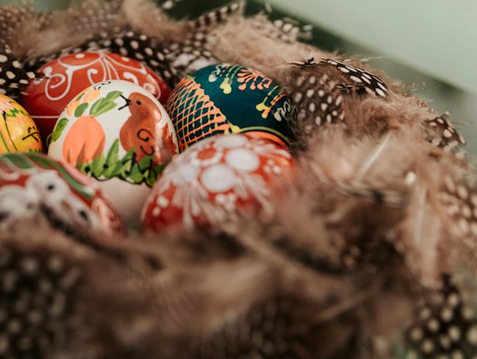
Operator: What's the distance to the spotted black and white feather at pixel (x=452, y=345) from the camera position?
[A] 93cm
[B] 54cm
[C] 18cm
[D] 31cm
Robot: [B]
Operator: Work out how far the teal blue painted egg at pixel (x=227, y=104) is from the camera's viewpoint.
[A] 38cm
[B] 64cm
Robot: [B]
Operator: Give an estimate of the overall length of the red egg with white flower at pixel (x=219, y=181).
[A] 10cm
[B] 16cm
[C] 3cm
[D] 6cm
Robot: [D]
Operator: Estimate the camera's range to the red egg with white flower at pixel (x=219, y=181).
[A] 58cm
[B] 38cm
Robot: [A]
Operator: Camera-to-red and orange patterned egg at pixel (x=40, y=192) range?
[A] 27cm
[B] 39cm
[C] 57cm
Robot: [C]
